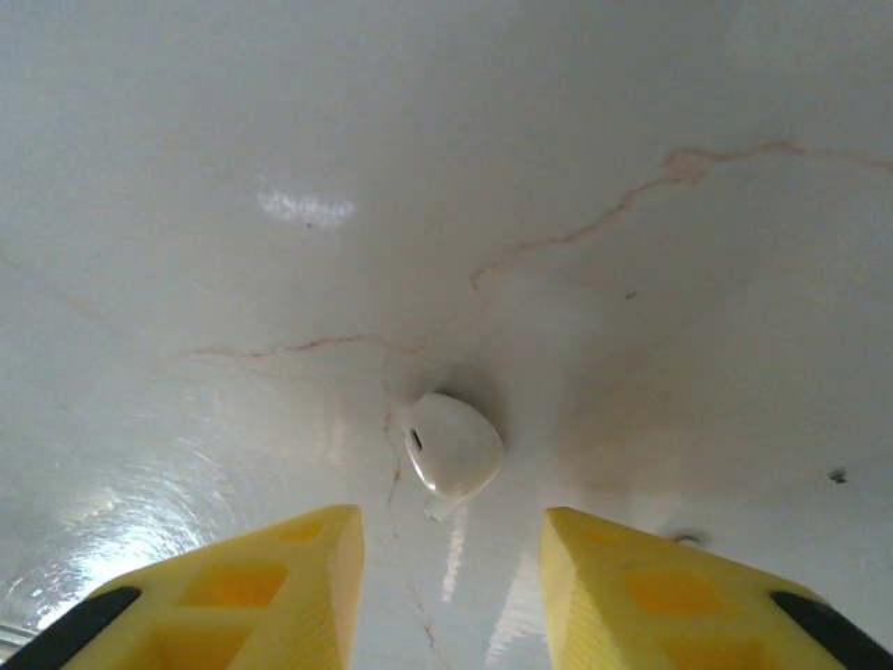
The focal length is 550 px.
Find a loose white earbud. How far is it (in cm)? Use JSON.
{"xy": [454, 444], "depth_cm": 8.6}
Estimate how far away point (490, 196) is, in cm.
6.6
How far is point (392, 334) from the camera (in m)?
0.08
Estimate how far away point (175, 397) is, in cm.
10.7
